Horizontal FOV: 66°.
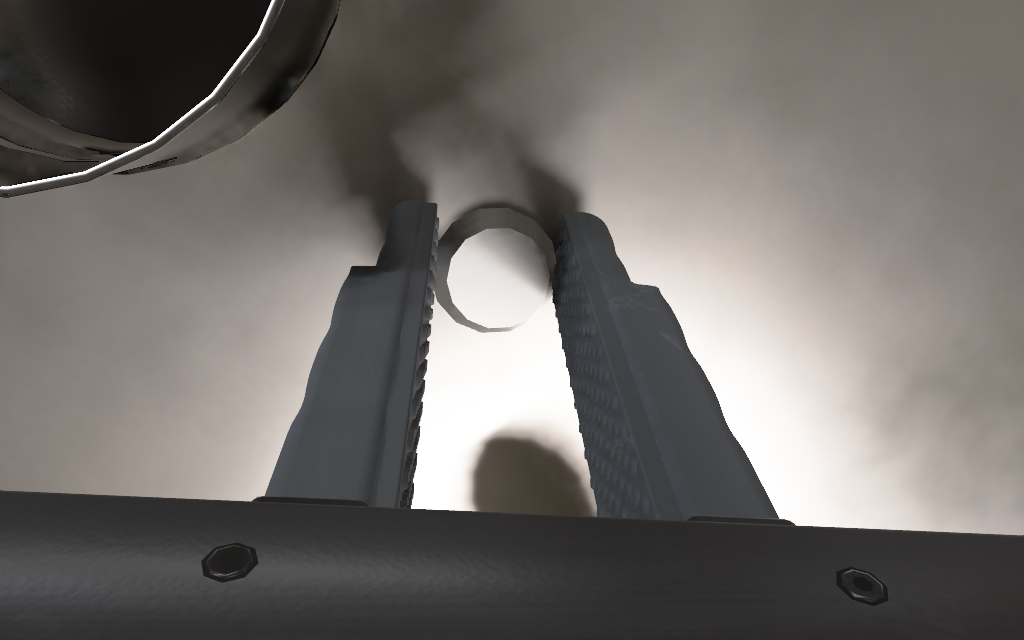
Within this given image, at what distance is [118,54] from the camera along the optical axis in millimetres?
187

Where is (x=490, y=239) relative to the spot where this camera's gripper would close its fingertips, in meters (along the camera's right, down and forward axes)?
(-0.001, -0.002, -0.005)

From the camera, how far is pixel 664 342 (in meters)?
0.141

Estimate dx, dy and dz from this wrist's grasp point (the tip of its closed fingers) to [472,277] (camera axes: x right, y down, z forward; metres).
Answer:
(-0.006, 0.007, -0.003)

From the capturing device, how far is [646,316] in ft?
0.489

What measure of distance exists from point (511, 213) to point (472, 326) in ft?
0.106

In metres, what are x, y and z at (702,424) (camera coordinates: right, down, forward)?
(0.028, 0.016, 0.118)

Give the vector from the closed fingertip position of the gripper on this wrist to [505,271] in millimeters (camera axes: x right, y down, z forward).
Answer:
(2, 6, -2)

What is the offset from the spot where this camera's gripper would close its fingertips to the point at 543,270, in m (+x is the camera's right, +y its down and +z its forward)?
(0.012, 0.005, -0.001)

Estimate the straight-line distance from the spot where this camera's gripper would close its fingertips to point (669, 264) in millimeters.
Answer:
50

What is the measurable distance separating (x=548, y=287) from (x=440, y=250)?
0.099ft

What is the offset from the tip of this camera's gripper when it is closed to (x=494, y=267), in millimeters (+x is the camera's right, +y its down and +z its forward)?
(0, 5, -3)

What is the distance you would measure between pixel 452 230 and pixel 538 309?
0.102ft

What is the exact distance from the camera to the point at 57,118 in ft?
0.617

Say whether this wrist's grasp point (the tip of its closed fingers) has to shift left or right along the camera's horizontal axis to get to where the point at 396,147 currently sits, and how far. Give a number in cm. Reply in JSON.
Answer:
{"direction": "left", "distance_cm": 2.6}

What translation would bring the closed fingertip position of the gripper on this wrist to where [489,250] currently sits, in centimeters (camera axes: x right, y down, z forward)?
(-0.2, 0.0, -0.4)

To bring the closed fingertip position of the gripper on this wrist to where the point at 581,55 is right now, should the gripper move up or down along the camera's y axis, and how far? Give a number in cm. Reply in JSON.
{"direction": "up", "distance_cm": 5.0}

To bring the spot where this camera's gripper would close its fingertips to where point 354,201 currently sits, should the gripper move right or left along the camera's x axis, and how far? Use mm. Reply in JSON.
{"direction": "left", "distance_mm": 37}

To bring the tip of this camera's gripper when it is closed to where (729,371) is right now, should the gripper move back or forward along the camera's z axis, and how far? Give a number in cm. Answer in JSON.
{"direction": "forward", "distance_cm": 2.5}

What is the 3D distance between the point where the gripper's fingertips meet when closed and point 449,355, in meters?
0.033
